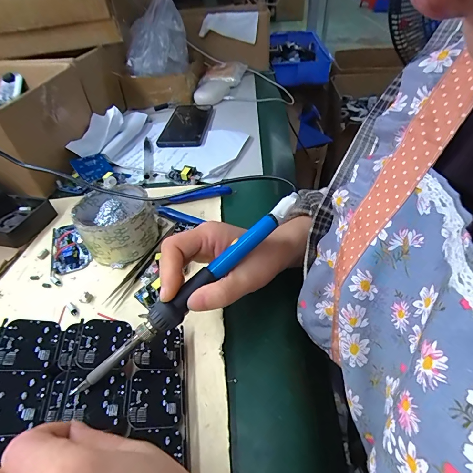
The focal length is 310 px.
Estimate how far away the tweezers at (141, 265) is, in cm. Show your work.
Edge pixels: (169, 222), (111, 308)
Real size parallel to the image plane ≈ 11.4 cm
Apparent size = √((169 - 111)² + (308 - 222)²) = 104 px
Distance from the camera = focal length · real size / apparent size = 310 · 11.4 / 104 = 34.0 cm
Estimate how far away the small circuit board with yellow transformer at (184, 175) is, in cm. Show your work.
Edge pixels: (167, 174), (202, 174)
Real size parallel to the image plane ≈ 5.3 cm
Apparent size = 202 - 167 = 35 px
Distance from the camera = focal length · real size / apparent size = 310 · 5.3 / 35 = 46.9 cm
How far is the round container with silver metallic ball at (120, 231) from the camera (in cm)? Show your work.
Edge pixels: (92, 191), (132, 263)
Real size parallel to the image plane ≈ 9.4 cm
Apparent size = √((132 - 92)² + (263 - 191)²) = 82 px
Distance from the camera = focal length · real size / apparent size = 310 · 9.4 / 82 = 35.5 cm
